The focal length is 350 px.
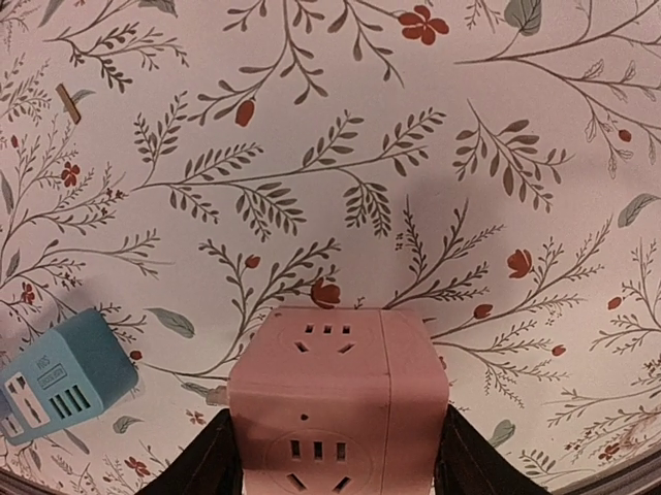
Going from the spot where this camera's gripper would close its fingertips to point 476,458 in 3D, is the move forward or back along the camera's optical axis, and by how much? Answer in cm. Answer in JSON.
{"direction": "back", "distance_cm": 3.1}

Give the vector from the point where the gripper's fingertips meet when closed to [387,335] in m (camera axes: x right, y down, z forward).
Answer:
(0.017, -0.023, 0.018)

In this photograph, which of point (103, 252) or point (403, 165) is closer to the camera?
point (403, 165)

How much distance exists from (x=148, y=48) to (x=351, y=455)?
178 mm

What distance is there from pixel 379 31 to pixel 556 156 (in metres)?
0.09

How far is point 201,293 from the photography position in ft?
0.48

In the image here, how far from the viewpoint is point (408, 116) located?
12.5cm

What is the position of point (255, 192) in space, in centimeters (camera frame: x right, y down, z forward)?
(-3.0, -2.1, 13.6)

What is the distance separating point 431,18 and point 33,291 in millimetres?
256

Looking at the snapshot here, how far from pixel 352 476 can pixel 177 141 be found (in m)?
0.14

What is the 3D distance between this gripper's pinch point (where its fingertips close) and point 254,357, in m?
0.03

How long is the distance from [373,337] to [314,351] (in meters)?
0.02

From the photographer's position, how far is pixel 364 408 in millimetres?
81

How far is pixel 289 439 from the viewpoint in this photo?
0.269ft

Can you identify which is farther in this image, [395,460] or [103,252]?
[103,252]

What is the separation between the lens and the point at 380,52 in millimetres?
122

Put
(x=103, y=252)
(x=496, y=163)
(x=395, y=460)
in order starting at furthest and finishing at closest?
(x=103, y=252) → (x=496, y=163) → (x=395, y=460)

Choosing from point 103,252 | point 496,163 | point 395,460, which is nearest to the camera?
point 395,460

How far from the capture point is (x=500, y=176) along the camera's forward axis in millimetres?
125

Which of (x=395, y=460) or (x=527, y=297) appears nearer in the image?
(x=395, y=460)

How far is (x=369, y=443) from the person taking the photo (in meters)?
0.08

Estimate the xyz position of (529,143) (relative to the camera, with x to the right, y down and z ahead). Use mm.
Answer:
(79, -41, 122)

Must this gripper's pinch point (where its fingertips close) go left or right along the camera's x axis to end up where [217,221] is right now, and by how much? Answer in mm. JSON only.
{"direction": "left", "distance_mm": 48}

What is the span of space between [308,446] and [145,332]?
0.11 meters

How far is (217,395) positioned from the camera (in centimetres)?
15.5

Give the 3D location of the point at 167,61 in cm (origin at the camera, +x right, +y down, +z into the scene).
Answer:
(-7.3, -8.2, 13.0)

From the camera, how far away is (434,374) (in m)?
0.09
